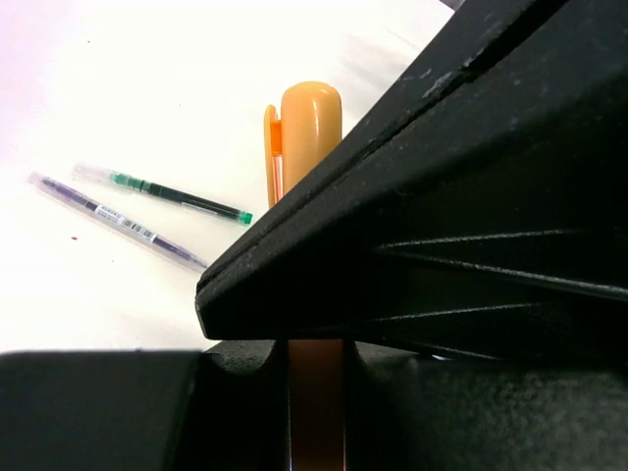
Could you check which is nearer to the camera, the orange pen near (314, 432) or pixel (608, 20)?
Pixel (608, 20)

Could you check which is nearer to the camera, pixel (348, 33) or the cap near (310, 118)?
The cap near (310, 118)

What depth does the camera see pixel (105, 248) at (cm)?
Roughly 28.6cm

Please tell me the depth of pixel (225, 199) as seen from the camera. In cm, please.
Roughly 33.4cm

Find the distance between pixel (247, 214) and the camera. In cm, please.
Roughly 32.9cm

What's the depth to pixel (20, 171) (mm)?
Roughly 287mm

